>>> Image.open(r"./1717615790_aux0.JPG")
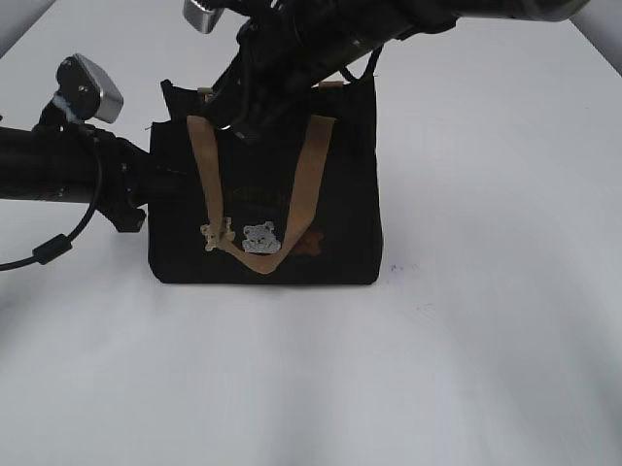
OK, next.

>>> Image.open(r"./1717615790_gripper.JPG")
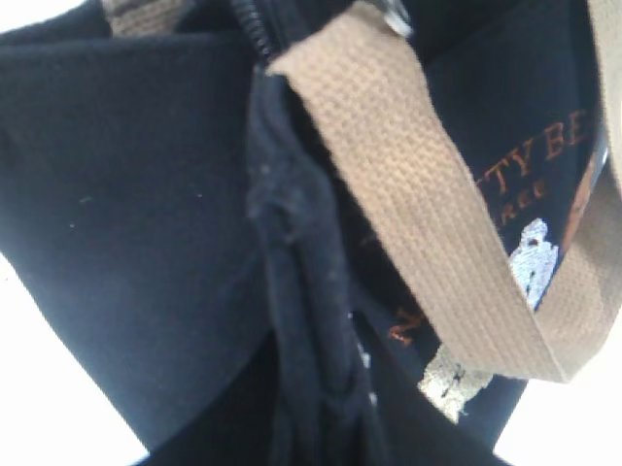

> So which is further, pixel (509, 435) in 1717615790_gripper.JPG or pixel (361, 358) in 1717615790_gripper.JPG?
Pixel (509, 435) in 1717615790_gripper.JPG is more distant.
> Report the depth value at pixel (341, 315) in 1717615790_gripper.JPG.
Maybe 96 millimetres.
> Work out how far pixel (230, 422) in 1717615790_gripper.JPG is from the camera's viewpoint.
Roughly 72 millimetres.
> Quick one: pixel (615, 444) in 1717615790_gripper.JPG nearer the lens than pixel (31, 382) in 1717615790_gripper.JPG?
Yep.
